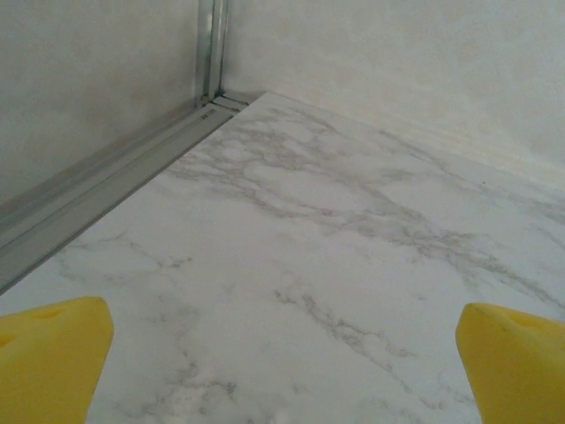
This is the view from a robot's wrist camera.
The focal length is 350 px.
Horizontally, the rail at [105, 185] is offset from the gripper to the left.
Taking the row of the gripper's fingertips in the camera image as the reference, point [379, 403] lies below it.
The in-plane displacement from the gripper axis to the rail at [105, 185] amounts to 6.2 inches left and 2.2 inches down.
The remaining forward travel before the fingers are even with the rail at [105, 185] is 7.9 inches.
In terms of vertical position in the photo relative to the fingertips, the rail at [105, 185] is further up.
